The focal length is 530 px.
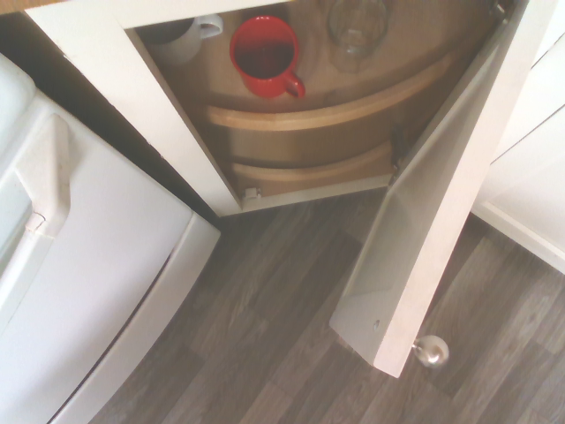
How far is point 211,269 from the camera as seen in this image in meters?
1.18

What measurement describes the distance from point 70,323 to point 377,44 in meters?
0.53

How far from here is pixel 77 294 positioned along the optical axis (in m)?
0.64

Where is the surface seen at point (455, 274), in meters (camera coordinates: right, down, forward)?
(0.371, 0.130, 1.157)

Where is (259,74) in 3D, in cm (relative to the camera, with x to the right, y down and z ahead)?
(-3.3, -20.2, 77.8)

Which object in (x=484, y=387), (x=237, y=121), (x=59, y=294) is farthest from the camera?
(x=484, y=387)

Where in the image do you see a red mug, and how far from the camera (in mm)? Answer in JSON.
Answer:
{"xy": [264, 53], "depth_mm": 758}

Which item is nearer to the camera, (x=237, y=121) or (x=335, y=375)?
(x=237, y=121)

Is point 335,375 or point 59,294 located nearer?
point 59,294

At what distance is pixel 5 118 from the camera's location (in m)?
0.41

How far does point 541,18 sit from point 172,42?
46.7 cm

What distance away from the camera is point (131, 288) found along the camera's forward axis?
31.05 inches

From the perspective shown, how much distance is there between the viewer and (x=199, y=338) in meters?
1.16

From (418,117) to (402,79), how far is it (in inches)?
11.64

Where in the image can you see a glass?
[357, 26]

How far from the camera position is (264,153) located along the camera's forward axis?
1.06 meters

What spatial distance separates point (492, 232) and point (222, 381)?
66.3 cm

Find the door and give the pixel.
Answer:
(442, 203)

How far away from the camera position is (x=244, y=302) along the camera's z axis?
1.17m

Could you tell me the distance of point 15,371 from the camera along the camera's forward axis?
1.978 feet
